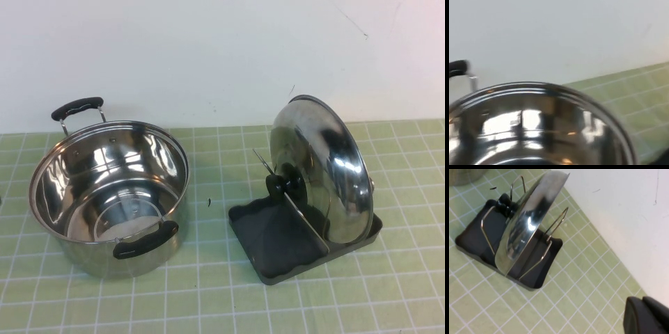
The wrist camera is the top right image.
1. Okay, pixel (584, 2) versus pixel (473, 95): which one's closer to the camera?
It's pixel (473, 95).
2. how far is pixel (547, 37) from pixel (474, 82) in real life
Approximately 0.133m.
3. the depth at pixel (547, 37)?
Its depth is about 0.607m.
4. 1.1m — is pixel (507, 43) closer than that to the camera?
Yes
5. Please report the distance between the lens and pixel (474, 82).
About 0.595m.
